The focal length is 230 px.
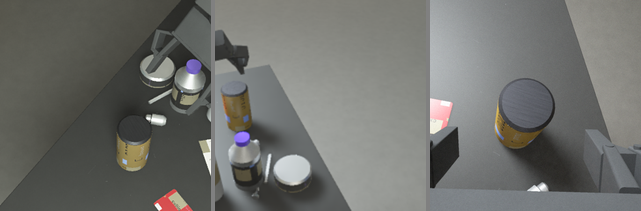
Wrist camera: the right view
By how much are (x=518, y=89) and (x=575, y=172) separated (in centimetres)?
18.3

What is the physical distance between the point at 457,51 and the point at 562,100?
0.201m

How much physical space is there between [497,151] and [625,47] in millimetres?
1505

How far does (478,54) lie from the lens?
40.7 cm

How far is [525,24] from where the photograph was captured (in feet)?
1.466

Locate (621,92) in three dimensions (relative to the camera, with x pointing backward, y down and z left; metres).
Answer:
(-1.490, -0.080, -0.545)

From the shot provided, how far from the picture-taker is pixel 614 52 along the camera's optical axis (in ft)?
5.205

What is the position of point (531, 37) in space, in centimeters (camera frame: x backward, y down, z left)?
(-44.0, -12.8, 0.7)

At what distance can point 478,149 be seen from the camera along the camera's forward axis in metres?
0.354

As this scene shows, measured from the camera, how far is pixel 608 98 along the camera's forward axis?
1459 millimetres

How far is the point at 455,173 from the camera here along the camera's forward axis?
13.24 inches

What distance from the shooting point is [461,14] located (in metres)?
0.427

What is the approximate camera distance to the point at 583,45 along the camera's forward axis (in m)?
1.555

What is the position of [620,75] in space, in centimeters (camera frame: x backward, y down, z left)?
(-153.3, -19.4, -55.5)

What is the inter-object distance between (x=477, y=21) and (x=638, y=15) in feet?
5.449

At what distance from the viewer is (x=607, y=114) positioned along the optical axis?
142.0cm

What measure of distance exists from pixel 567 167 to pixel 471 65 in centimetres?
23.2
